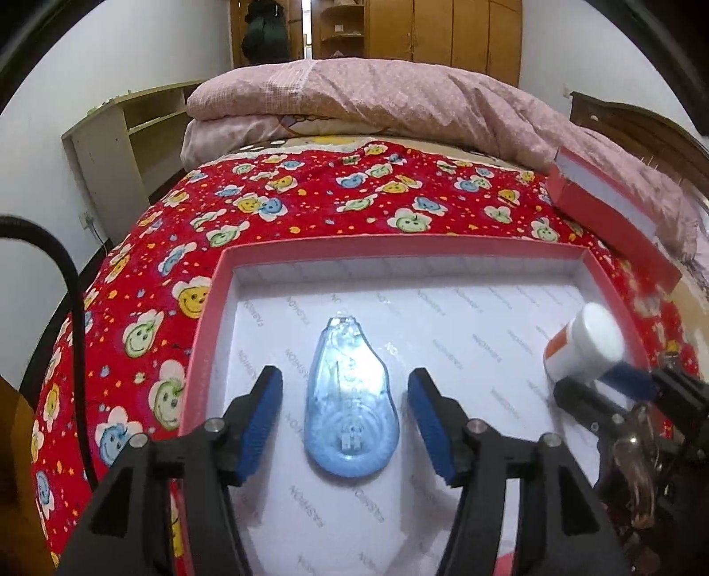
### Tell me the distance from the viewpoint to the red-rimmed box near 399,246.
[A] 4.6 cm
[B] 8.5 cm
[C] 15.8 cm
[C]

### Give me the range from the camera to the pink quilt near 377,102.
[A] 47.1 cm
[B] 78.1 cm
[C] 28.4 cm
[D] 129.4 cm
[A]

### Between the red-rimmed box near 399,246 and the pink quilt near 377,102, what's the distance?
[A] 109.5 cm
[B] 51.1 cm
[B]

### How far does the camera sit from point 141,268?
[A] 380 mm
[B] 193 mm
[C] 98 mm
[B]

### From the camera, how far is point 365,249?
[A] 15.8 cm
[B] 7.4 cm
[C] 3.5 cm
[A]

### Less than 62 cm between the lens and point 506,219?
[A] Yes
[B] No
[A]

